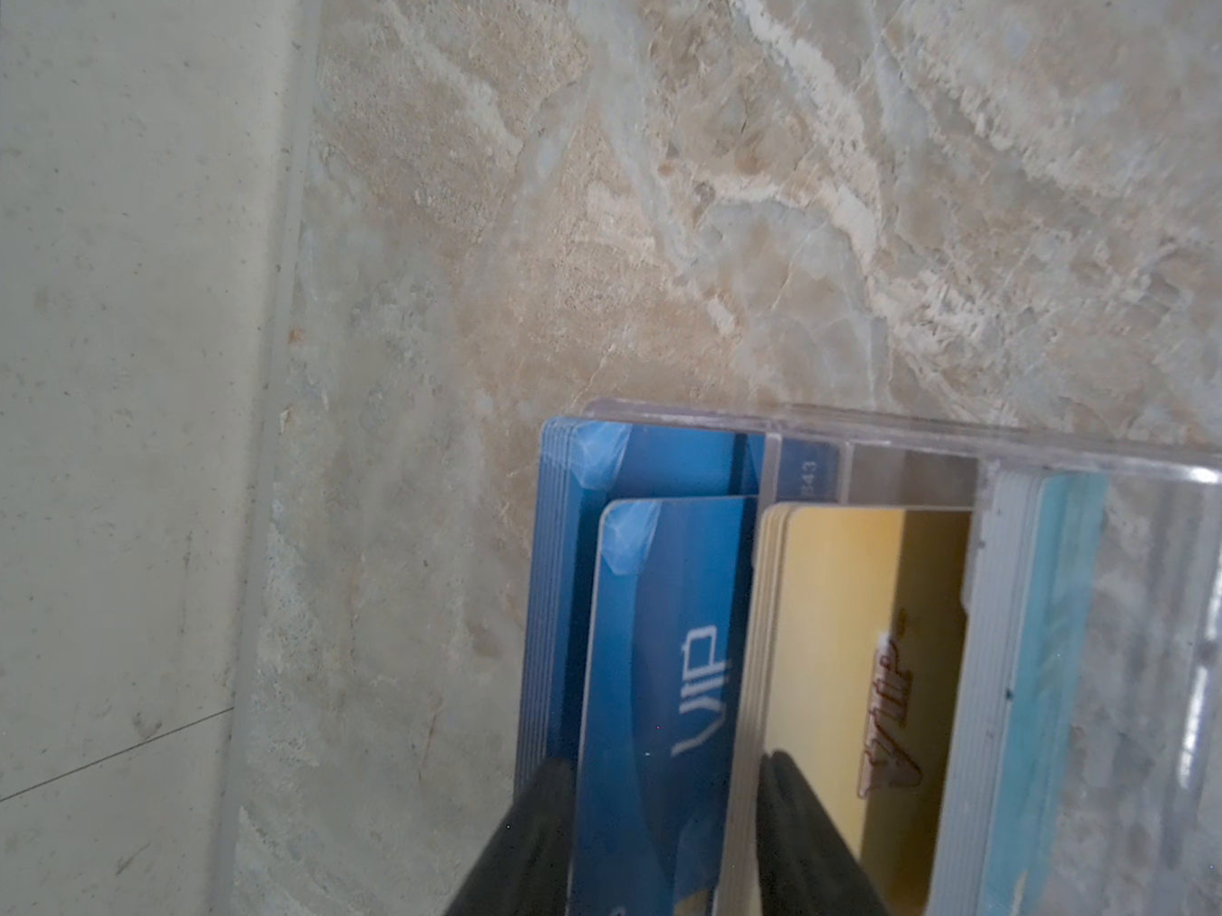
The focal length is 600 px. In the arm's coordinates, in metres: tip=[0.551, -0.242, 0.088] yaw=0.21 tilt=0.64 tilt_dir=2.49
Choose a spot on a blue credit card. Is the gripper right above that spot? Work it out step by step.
Blue credit card: pixel (671, 545)
Where the gripper would land: (668, 774)
Gap right in the image: about 0.001 m
Gap up in the image: about 0.035 m
Image right, in the arm's axes = (cos(yaw), sin(yaw)) = (cos(0.21), sin(0.21)) = (0.978, 0.208)
Image up, in the arm's axes = (-sin(yaw), cos(yaw)) = (-0.208, 0.978)
Move = gap right * image right + gap up * image up = 0.001 * (0.978, 0.208) + 0.035 * (-0.208, 0.978) = (-0.006, 0.034) m
Goal = tip + move = (0.551, -0.242) + (-0.006, 0.034) = (0.545, -0.208) m
Distance to move = sqrt((-0.006)^2 + 0.034^2) = 0.035 m
Lined up (within 0.02 m)? 0.035 >= 0.02, so no
